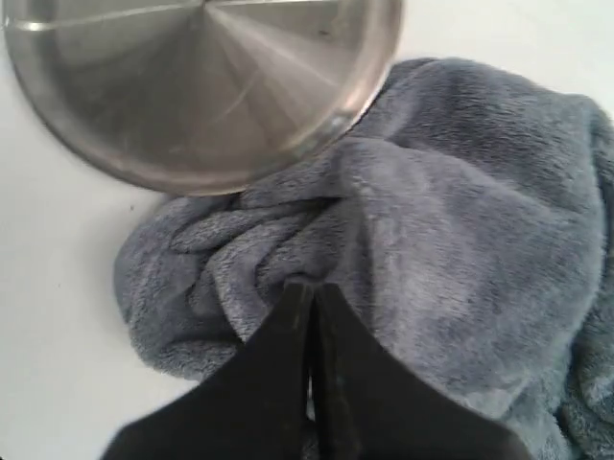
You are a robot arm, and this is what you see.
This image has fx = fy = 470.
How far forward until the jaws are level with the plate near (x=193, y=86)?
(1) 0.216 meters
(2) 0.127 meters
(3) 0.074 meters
(1) 0.216 meters
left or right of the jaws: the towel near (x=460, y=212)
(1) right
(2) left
(1) right
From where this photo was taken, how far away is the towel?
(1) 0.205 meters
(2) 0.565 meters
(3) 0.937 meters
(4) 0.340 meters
(1) 0.205 meters
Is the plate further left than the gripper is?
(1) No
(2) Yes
(2) Yes
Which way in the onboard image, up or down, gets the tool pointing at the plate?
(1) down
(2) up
(2) up
